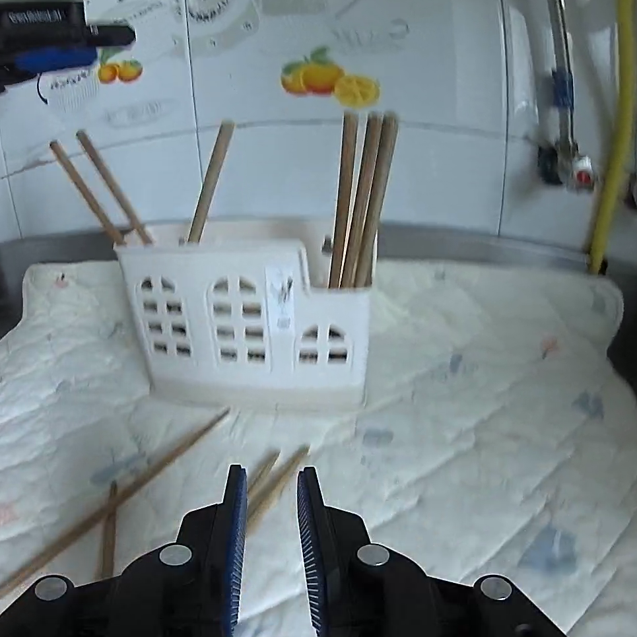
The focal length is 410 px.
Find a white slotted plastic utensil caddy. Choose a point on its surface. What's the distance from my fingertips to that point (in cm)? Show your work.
Where the fingertips would meet: at (270, 488), depth ≈ 12.9 cm
White slotted plastic utensil caddy: at (236, 317), depth ≈ 29.2 cm
Forward = object depth − fingertip depth = 29.2 − 12.9 = 16.3 cm
Right of the fingertips ≈ -2.3 cm
Down from the fingertips ≈ -8.0 cm
Total distance = √(forward² + right² + down²) = √(16.3² + (-2.3)² + (-8.0)²) = 18.3 cm
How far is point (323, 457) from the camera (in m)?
0.289
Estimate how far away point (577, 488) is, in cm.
22.8
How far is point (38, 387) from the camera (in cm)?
38.4
